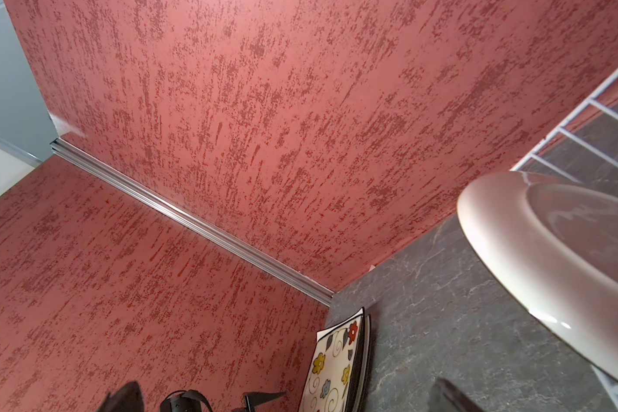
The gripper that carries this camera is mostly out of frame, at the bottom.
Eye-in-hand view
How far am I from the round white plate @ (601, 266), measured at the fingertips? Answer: 18.7 cm
